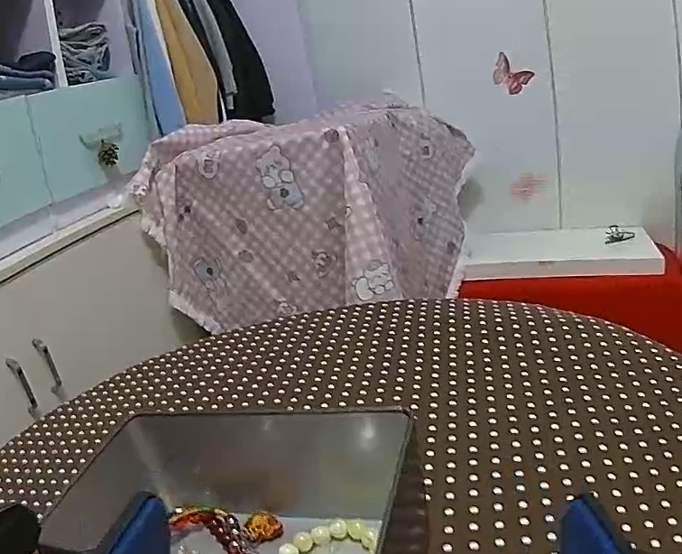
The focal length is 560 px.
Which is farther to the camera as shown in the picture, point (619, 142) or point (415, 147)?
point (619, 142)

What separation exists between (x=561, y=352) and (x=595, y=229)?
136.5cm

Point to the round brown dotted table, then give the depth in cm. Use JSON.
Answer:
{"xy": [546, 413], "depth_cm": 30.3}

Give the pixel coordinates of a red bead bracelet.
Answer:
[221,529]

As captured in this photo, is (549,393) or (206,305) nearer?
(549,393)

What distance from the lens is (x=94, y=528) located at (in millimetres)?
212

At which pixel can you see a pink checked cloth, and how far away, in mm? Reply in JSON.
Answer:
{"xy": [311, 213], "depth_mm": 1075}

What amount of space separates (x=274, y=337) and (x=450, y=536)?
0.908 ft

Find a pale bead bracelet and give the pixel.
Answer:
(326, 540)

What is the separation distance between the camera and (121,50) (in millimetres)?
1233

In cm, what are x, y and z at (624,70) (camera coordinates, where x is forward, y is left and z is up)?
(139.7, -80.6, 62.6)

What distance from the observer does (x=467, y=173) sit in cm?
166.8

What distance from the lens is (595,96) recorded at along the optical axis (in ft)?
4.775

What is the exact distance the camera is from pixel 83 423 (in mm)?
393

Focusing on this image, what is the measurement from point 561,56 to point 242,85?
0.919m

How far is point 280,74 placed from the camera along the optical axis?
5.407 ft

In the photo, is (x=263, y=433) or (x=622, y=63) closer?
(x=263, y=433)

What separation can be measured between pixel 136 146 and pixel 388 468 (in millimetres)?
1195

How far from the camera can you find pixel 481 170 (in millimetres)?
1653

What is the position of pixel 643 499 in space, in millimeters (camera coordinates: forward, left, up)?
(221, -144, -102)

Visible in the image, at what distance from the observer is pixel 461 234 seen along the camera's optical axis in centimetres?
146.9
